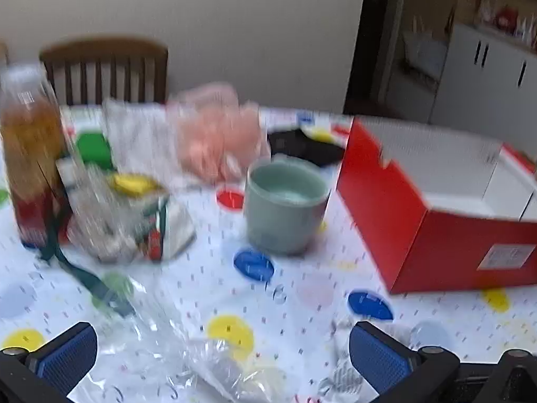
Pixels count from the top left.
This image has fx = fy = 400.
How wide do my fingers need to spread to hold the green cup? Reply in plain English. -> A gripper closing on the green cup needs an opening of about 0.08 meters.
